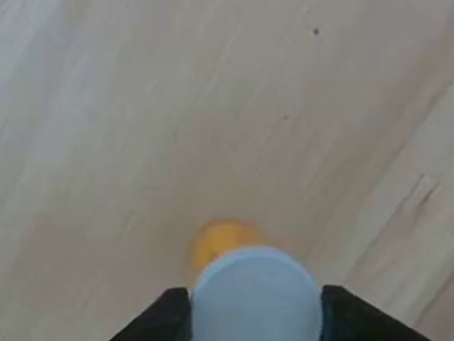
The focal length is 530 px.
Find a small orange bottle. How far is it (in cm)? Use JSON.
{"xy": [250, 307], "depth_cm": 10.2}
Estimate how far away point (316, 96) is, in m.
0.158
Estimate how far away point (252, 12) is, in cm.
15.3
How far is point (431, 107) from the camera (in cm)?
30.8
